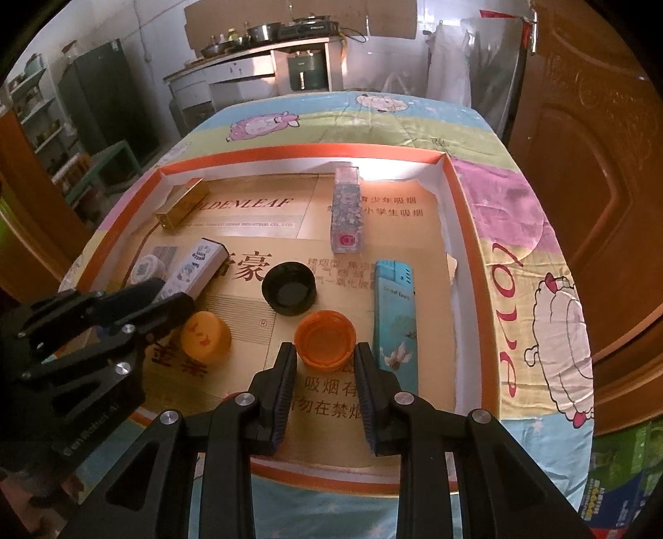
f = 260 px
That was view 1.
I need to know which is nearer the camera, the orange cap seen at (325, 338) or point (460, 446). Point (460, 446).
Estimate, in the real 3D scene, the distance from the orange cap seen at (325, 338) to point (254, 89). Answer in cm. 194.1 centimetres.
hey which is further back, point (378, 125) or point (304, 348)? Point (378, 125).
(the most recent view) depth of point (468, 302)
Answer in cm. 12.7 centimetres.
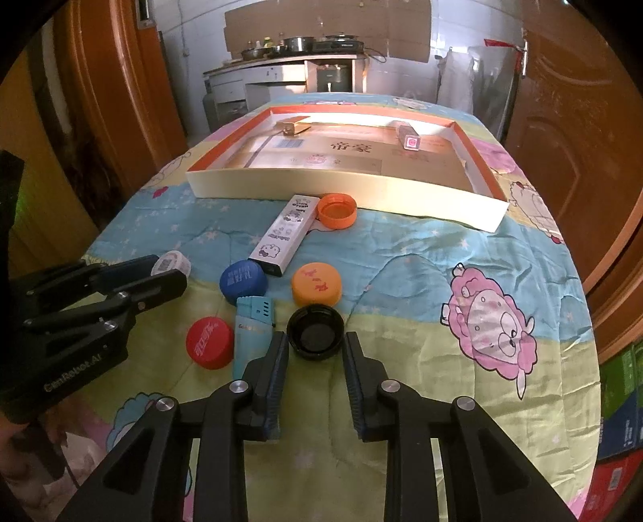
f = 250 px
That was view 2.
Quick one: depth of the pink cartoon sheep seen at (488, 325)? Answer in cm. 12.7 centimetres.
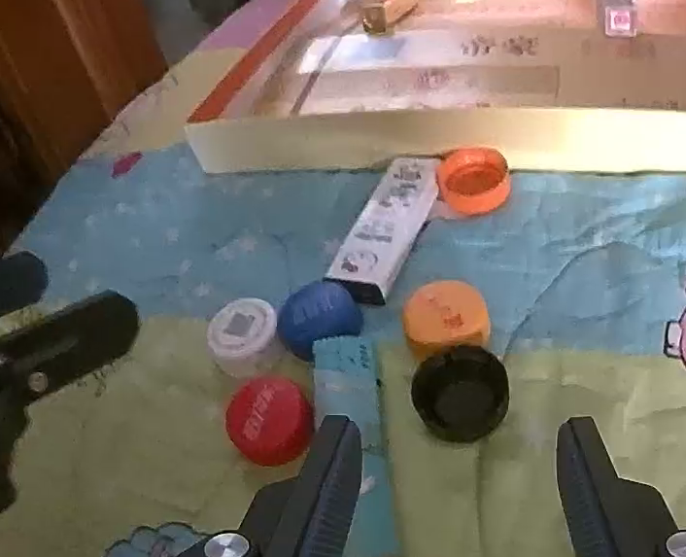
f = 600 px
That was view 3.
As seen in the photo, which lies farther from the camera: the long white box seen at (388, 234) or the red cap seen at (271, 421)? The long white box.
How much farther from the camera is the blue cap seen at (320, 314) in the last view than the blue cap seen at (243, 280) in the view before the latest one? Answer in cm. 7.0 centimetres.
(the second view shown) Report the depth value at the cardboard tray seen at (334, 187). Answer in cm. 19.0 centimetres.
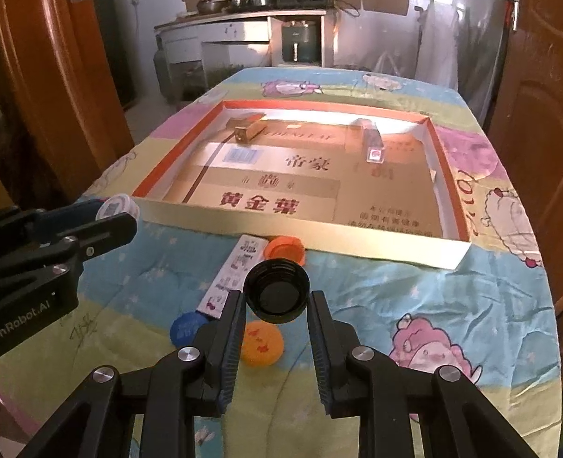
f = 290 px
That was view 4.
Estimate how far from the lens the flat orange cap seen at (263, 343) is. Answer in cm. 16.8 centimetres.
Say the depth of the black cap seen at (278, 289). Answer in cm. 12.7 centimetres.
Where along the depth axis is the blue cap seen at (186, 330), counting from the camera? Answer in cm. 17.5 centimetres.
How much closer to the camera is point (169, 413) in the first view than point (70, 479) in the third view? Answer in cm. 14.9 centimetres.
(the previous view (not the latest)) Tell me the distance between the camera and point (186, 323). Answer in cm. 25.2 centimetres.
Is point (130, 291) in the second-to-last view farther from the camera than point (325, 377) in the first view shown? Yes.
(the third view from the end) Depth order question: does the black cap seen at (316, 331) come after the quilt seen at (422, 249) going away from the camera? No.
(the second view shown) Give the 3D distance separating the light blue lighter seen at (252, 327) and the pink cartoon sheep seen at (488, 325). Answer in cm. 14.3 centimetres.
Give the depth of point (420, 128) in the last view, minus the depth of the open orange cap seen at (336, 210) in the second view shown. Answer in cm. 14.7 centimetres.
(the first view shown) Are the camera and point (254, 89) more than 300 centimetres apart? No.
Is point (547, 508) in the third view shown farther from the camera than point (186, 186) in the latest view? No.
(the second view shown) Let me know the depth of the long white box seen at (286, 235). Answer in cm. 17.2 centimetres.
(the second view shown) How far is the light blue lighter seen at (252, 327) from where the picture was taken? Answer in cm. 12.8 centimetres.
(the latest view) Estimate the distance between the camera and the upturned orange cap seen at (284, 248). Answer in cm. 22.1 centimetres.
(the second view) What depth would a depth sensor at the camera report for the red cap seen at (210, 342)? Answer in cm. 12.3 centimetres.
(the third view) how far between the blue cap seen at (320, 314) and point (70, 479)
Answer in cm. 12.2 centimetres.
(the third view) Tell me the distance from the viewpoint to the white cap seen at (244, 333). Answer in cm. 22.3 centimetres.
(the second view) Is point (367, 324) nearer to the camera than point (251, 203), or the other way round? Point (367, 324).
